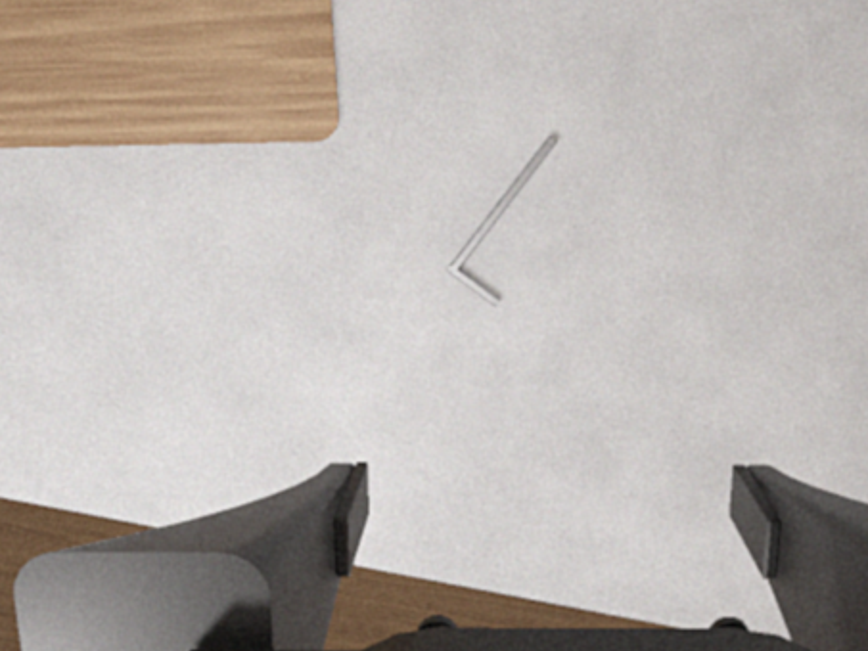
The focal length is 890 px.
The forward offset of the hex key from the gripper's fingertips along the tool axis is 11.5 in.
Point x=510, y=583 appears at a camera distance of 20.2 in.
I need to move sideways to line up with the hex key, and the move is 0.6 in left.
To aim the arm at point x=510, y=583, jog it 0.2 in left and 7.9 in down.
